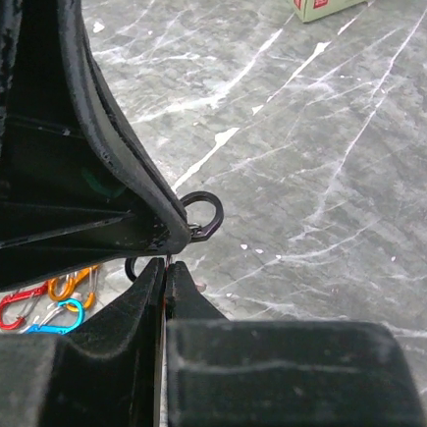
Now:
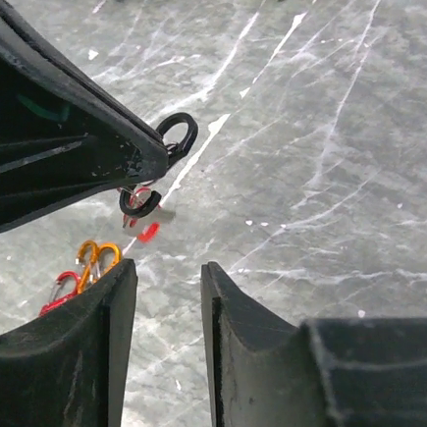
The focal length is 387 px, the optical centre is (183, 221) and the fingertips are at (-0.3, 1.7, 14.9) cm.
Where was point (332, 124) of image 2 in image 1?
[340, 162]
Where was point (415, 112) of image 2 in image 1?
[419, 169]
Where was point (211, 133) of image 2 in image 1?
[217, 143]
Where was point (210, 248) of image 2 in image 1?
[200, 266]
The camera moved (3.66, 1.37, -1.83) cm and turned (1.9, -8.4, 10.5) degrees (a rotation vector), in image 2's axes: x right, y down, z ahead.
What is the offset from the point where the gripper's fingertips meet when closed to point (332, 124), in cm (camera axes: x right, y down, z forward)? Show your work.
Same point in image 1: (340, 162)
Lens distortion: small
With the camera's turn undone = (340, 162) rotated by (-1.9, 8.4, -10.5) degrees = (396, 136)
Shift in x = 396 - 332 = 64 px
Pixels from centre = 396 - 183 = 213 px
Depth = (focal length · move right - pixels from centre · move ahead) / shift = (387 · 3.66 - 213 · (-1.83)) / 64 = (1416.42 - (-389.79)) / 64 = 1806.21 / 64 = 28.2 cm
Right of the camera = (x - centre x) · depth / focal length = (332 - 183) · 28.2 / 387 = 10.9 cm
Down from the camera = (y - centre y) · depth / focal length = (124 - 221) · 28.2 / 387 = -7.1 cm
From the fingertips = (right, down, depth) - fingertips = (10.9, -7.1, 28.2) - (-0.3, 1.7, 14.9) = (11.2, -8.8, 13.3) cm
Would the fingertips close on that exact spot? no
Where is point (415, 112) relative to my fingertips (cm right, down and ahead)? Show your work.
Same point in image 1: (419, 169)
Lens distortion: small
With the camera's turn undone = (419, 169) rotated by (-1.9, 8.4, -10.5) degrees = (489, 125)
Shift in x = 489 - 415 = 74 px
Pixels from centre = 489 - 183 = 306 px
Depth = (focal length · move right - pixels from centre · move ahead) / shift = (387 · 3.66 - 306 · (-1.83)) / 74 = (1416.42 - (-559.98)) / 74 = 1976.4 / 74 = 26.7 cm
Right of the camera ≈ 16.2 cm
Down from the camera ≈ -7.6 cm
From the fingertips = (right, down, depth) - fingertips = (16.2, -7.6, 26.7) - (-0.3, 1.7, 14.9) = (16.5, -9.3, 11.8) cm
Would the fingertips close on that exact spot? no
